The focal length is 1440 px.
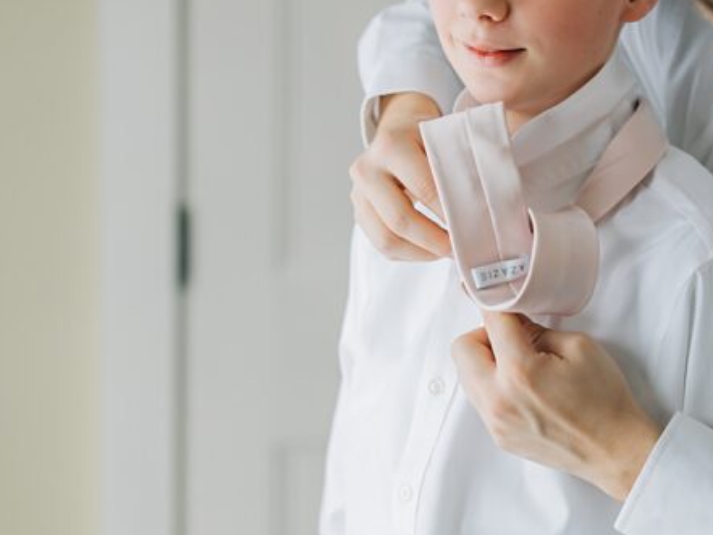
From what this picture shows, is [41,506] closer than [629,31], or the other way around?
[629,31]

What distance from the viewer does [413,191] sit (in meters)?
1.03

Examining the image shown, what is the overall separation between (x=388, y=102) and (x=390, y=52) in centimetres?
6

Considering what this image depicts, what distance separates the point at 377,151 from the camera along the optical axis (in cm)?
108

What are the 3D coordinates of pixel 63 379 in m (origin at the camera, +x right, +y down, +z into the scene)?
(-0.46, 0.18, 2.36)

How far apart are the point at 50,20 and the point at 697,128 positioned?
1.35 m

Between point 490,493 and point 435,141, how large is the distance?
298 millimetres

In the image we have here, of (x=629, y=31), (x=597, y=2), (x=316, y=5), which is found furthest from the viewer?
(x=316, y=5)

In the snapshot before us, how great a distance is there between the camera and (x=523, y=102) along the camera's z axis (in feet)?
3.53

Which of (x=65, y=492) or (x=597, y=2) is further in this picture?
(x=65, y=492)

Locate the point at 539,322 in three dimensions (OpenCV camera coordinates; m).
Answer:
(0.13, 0.04, 1.05)

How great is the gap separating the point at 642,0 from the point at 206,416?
1432 mm

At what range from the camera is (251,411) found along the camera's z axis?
93.8 inches

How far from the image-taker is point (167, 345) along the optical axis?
2.35 m

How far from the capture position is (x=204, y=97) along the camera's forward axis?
2.31 meters

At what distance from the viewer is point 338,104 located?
232cm

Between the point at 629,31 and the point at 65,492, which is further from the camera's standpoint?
the point at 65,492

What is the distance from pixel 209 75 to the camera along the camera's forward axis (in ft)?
7.55

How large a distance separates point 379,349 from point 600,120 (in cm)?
28

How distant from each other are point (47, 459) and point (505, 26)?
1.55 m

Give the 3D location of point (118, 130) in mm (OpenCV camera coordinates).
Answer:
(-367, -215, 2294)

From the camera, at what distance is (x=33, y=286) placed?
92.1 inches

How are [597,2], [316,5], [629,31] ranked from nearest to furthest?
[597,2], [629,31], [316,5]
